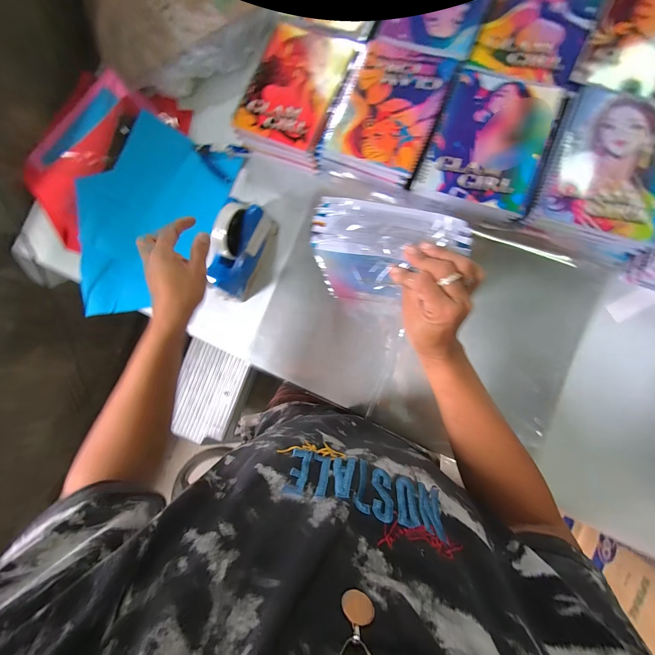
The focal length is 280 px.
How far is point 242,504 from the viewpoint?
19.5 cm

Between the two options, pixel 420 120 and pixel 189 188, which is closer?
pixel 420 120

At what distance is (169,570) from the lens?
0.501 ft

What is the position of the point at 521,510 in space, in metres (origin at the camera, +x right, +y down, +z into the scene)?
(0.192, 0.181, 0.275)

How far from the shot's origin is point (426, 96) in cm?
42.9

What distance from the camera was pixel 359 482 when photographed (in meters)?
0.23

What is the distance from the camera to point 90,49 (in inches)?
23.80

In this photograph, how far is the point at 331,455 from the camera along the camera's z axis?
25.7cm

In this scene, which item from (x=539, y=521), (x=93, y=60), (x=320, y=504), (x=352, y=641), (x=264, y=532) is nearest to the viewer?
(x=352, y=641)

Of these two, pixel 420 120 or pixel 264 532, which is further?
pixel 420 120

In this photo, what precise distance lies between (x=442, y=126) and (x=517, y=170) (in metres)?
0.13

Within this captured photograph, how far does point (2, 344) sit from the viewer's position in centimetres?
74.4

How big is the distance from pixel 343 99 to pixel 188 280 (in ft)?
1.30

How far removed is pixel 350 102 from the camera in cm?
45.2

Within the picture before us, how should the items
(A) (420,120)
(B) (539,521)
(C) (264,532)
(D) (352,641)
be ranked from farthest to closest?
(A) (420,120)
(B) (539,521)
(C) (264,532)
(D) (352,641)

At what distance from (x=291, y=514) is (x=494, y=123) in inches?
22.33

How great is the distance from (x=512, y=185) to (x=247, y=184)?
44.1 centimetres

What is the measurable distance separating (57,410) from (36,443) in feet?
0.39

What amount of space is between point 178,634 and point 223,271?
0.42 m

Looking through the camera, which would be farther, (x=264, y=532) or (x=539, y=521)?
(x=539, y=521)

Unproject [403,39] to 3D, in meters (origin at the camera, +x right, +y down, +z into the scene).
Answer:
(0.123, -0.465, 0.447)

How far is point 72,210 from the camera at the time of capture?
55.8cm

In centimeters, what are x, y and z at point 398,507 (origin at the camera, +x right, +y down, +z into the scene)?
(5.6, 14.2, 21.9)
